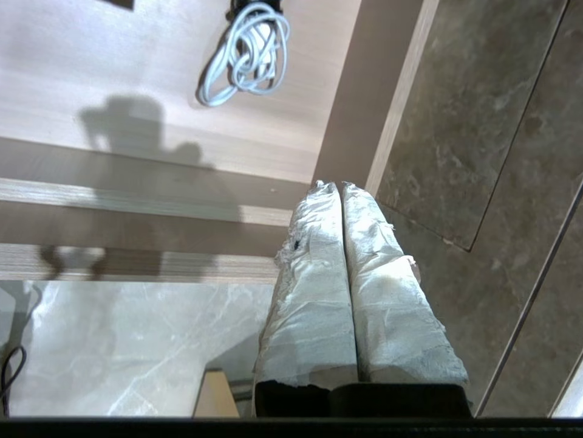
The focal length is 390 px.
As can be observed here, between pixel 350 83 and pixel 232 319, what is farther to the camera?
pixel 232 319

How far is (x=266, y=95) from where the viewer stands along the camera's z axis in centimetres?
45.1

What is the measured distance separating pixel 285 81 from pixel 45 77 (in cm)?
23.8

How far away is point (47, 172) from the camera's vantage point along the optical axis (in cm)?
34.1

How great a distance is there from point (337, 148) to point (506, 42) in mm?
209

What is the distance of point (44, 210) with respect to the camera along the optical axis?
0.297m

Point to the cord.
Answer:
(245, 57)

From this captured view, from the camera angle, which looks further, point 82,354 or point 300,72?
point 82,354

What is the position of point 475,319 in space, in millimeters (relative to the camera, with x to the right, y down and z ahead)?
(195, 106, 409)

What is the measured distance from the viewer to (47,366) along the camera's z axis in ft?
2.358

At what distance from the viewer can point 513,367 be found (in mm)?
368

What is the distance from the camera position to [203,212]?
36.3 cm

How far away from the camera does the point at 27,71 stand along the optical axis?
14.25 inches

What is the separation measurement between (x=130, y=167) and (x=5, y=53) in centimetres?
13.9

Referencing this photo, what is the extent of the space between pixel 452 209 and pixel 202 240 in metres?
0.289

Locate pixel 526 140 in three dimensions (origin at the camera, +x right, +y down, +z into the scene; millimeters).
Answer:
(229, -76, 375)

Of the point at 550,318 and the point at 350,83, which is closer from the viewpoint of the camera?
the point at 550,318

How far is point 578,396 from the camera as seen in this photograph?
33.3 cm
